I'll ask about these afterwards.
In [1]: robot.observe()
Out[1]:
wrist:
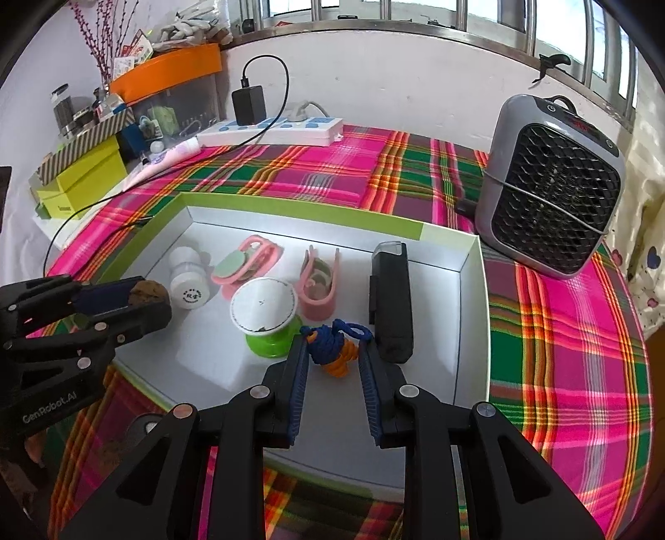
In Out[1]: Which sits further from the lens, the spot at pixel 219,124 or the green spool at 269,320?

spot at pixel 219,124

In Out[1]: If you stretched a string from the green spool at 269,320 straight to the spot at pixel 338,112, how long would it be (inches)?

19.3

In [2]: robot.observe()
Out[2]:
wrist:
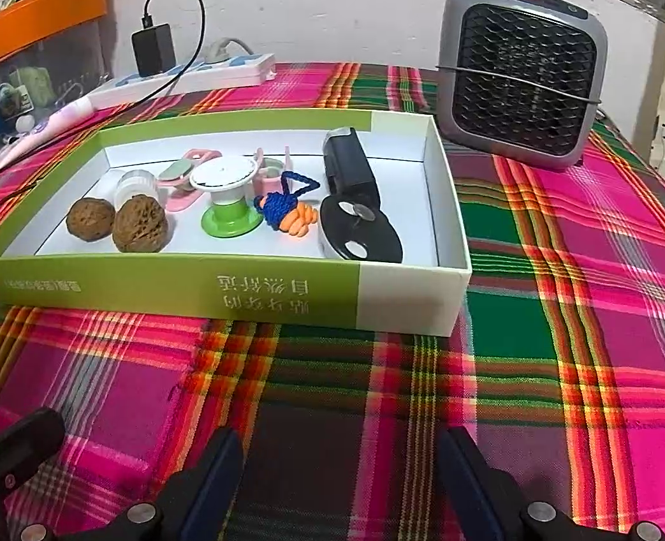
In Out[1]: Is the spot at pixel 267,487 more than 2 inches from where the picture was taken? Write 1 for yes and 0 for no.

1

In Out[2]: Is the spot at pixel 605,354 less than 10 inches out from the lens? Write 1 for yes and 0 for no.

1

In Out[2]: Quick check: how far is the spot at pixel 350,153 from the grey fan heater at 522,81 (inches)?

5.2

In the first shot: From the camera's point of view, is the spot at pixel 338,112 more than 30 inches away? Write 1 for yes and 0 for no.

0

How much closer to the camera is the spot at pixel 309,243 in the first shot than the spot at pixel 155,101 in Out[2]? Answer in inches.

8.7

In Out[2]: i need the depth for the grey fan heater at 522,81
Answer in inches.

8.5

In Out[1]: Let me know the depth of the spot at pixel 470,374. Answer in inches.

4.1

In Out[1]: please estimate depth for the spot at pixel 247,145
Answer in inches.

13.5

